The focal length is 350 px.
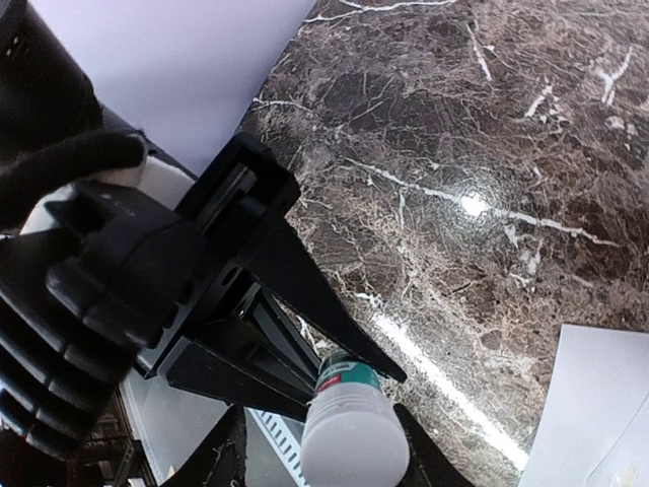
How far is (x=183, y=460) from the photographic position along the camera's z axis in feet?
1.553

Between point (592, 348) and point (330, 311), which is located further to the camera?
point (592, 348)

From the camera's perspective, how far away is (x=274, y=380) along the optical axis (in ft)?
0.371

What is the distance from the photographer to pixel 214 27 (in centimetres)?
46.7

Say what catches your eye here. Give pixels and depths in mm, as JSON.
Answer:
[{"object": "cap", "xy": [355, 444], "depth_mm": 63}]

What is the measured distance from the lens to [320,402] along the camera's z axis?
81 millimetres

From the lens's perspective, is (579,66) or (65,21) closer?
(579,66)

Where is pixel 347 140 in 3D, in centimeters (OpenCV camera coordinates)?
(3.6, -11.6, 37.8)

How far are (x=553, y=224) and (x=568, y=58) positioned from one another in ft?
0.510

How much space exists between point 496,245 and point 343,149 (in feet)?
0.662

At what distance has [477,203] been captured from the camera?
0.265m

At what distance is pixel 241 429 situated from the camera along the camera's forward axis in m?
0.087

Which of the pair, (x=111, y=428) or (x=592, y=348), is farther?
(x=111, y=428)

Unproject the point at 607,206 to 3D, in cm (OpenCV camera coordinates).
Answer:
(21.4, -2.8, 19.0)

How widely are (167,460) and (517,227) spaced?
2.113 feet

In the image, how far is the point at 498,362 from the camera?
22.6 cm

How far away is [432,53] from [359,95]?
10.0cm

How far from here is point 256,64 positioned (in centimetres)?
53.5
